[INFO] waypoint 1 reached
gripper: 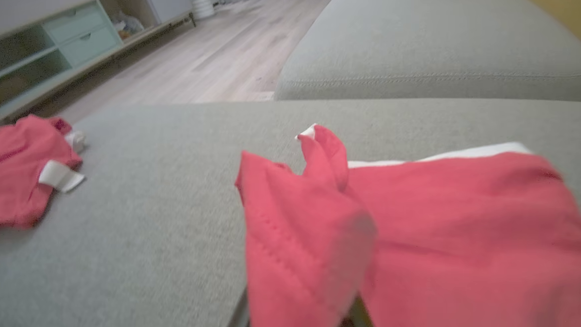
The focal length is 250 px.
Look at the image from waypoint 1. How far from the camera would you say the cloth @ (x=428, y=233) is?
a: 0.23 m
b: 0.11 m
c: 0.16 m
b
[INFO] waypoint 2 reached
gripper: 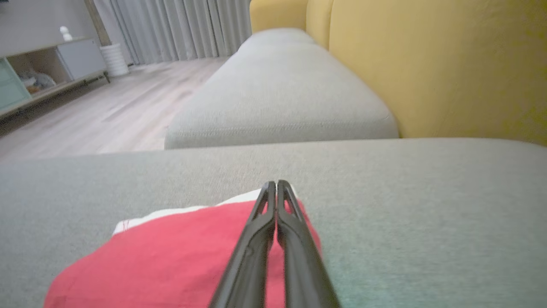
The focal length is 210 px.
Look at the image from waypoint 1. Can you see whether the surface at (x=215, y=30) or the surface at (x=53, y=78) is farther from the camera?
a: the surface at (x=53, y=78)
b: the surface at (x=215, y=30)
b
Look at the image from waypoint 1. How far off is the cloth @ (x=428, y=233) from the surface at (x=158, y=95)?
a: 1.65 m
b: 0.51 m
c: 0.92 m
a
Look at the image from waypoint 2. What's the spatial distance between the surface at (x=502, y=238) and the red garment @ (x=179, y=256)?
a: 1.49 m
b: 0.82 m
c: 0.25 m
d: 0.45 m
c
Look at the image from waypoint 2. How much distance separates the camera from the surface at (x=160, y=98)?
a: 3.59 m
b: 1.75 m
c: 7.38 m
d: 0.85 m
b
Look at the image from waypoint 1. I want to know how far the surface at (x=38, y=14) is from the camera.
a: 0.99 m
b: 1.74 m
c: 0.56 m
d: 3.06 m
b
